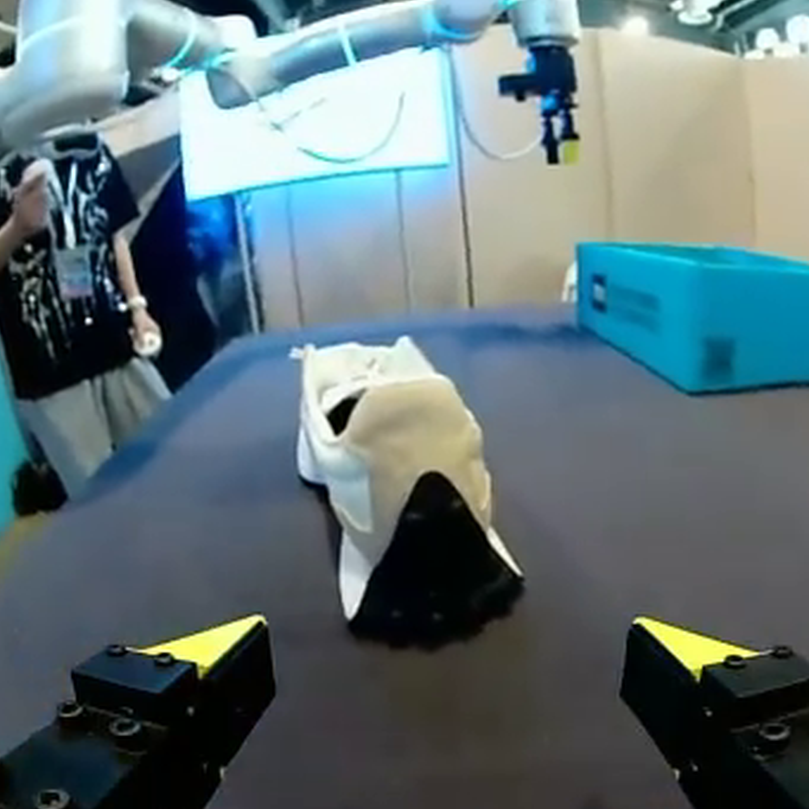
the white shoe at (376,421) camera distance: 21 cm
